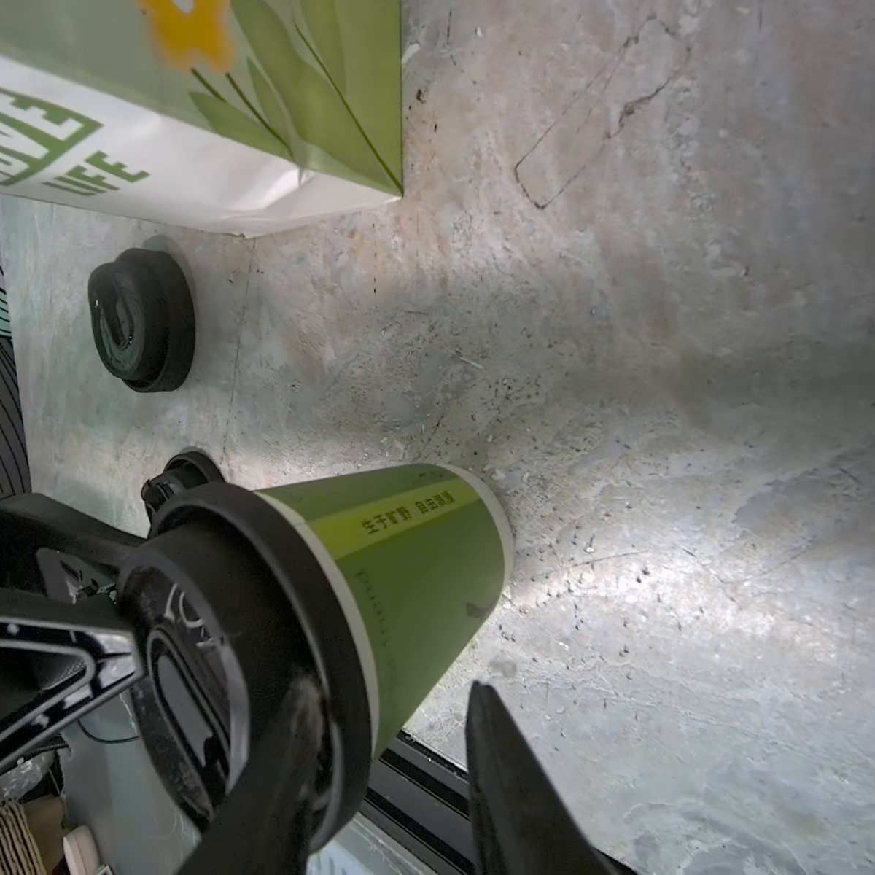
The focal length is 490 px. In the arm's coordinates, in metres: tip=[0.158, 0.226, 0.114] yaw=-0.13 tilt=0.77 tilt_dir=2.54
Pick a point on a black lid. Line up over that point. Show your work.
Black lid: pixel (137, 286)
Spot straight below the gripper: (583, 546)
Gap right in the picture ≈ -0.265 m
Gap up in the picture ≈ 0.103 m
Picture right, in the arm's axes = (cos(yaw), sin(yaw)) = (cos(-0.13), sin(-0.13)) = (0.992, -0.130)
Picture up, in the arm's axes = (-sin(yaw), cos(yaw)) = (0.130, 0.992)
Move = gap right × picture right + gap up × picture up = -0.265 × (0.992, -0.130) + 0.103 × (0.130, 0.992) = (-0.249, 0.137) m
New position = tip + move = (0.158, 0.226) + (-0.249, 0.137) = (-0.091, 0.363) m
Distance to move = √((-0.249)² + 0.137²) = 0.284 m
Lined up before the move (within 0.02 m)? 0.284 ≥ 0.02, so no
